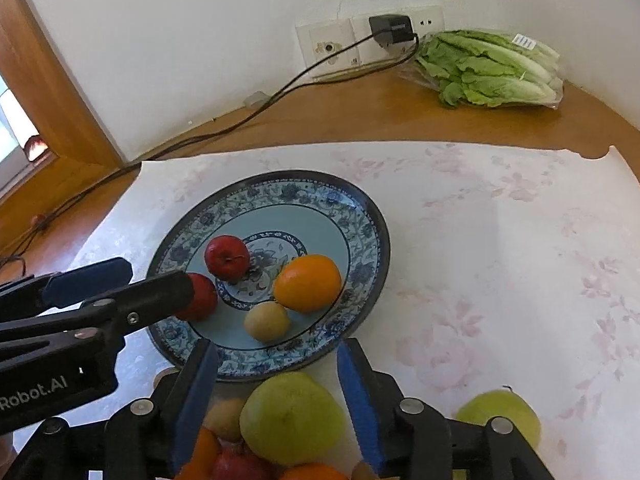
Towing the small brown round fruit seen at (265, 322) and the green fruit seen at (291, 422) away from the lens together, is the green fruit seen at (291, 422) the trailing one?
Yes.
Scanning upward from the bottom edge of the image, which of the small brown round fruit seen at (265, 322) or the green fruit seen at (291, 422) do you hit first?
The green fruit.
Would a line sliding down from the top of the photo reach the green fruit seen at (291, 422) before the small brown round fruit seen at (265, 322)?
No.
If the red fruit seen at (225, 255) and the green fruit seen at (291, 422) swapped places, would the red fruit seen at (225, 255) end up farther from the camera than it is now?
No.
